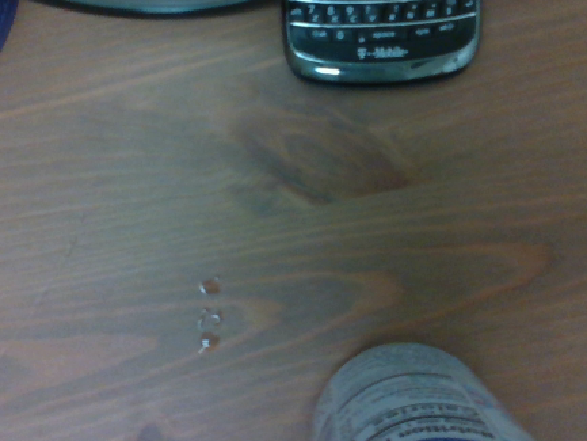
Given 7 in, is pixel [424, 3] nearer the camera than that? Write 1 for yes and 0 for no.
0
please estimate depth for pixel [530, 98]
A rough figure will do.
about 10 in
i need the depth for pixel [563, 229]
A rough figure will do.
about 10 in
